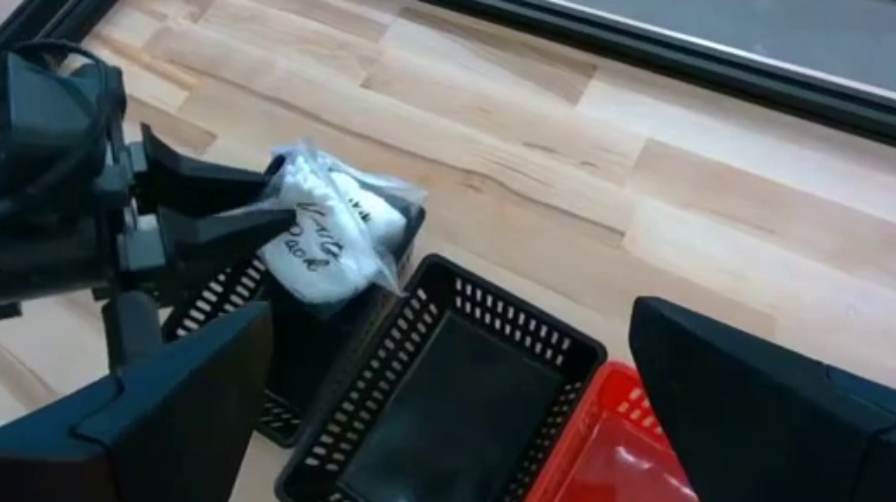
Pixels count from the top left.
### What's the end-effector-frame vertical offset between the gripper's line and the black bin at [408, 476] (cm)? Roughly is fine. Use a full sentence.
Viewed through the wrist-mounted camera, the black bin at [408, 476] is displaced vertically from the gripper's boresight by 19 centimeters down.

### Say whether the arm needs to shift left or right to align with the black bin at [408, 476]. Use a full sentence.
In this image, the black bin at [408, 476] sits on the gripper's left.

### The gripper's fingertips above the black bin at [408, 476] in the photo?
Yes.

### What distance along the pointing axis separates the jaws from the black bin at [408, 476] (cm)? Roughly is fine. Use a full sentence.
Along the gripper's pointing direction, the black bin at [408, 476] lies ahead of the fingertips by 16 centimeters.

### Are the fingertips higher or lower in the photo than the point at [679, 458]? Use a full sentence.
The fingertips are higher in the photo.

